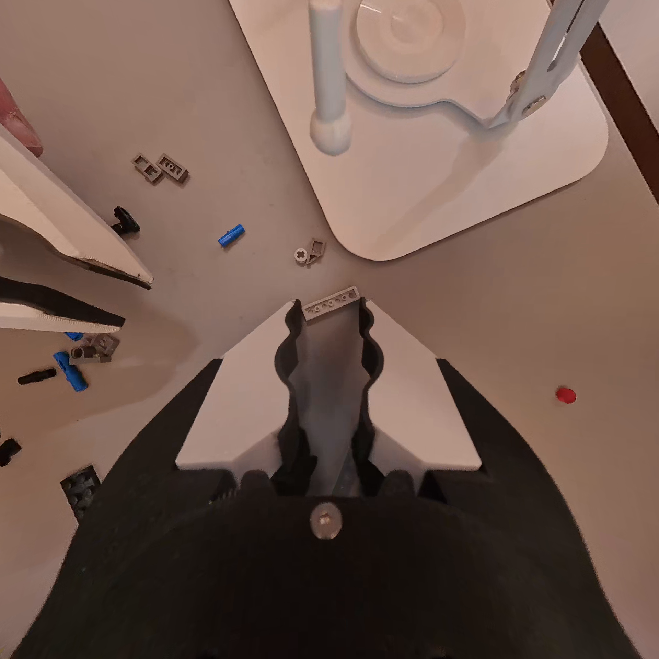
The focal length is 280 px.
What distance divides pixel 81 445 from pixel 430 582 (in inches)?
7.37

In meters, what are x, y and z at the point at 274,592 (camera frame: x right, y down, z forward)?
(-0.008, 0.039, 0.041)

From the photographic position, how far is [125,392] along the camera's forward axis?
0.153 meters

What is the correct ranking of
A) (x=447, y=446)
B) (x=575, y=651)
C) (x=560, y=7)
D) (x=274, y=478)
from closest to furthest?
(x=575, y=651), (x=447, y=446), (x=560, y=7), (x=274, y=478)

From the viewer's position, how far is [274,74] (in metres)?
0.160

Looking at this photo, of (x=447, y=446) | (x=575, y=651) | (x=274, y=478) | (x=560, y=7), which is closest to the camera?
(x=575, y=651)

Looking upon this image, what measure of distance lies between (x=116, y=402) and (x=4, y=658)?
14.0cm

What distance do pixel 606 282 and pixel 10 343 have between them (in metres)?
0.335

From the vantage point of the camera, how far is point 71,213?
0.090 metres

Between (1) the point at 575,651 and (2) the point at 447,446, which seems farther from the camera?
(2) the point at 447,446

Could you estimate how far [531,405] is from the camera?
0.152m

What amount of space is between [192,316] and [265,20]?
17.8 cm

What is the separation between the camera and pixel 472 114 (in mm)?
154

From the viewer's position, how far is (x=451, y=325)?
6.11 inches

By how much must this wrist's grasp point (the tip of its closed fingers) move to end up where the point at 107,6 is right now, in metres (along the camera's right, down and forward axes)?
(-0.133, -0.178, 0.013)

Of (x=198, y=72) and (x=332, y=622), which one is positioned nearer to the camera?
(x=332, y=622)

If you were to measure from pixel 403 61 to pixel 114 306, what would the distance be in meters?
0.209

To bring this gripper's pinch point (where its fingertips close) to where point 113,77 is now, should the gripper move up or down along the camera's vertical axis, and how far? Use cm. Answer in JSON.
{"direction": "up", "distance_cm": 13.4}

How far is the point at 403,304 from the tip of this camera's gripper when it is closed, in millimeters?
42

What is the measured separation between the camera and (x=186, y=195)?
0.159 meters

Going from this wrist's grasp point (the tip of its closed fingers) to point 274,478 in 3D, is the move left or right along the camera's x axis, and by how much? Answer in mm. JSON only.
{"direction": "left", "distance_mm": 30}

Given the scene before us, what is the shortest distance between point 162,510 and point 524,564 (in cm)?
6.5

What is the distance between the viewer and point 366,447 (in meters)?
0.076

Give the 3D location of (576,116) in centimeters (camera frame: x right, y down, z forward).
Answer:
(14.1, -12.2, 15.8)

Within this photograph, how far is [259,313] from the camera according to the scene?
15.6 centimetres

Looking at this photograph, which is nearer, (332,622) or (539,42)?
(332,622)

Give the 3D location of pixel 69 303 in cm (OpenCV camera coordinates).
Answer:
(-9.7, -1.0, 10.2)
